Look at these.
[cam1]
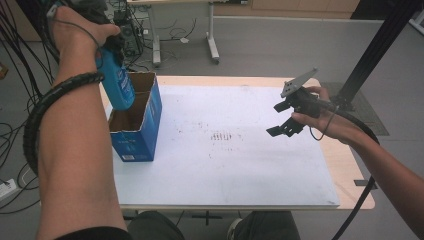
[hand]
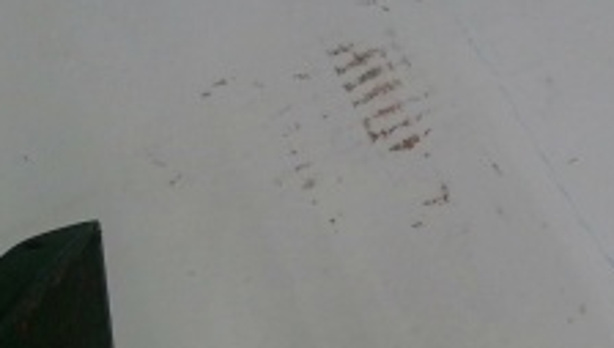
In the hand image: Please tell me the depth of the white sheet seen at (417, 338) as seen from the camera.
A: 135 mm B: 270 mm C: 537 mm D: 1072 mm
B: 270 mm
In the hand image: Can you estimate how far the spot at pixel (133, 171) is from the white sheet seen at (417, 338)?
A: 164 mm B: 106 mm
A: 164 mm
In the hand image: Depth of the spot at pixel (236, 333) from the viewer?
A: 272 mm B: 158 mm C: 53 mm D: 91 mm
A: 272 mm
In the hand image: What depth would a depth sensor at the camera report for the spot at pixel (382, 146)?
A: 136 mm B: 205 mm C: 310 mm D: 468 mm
C: 310 mm
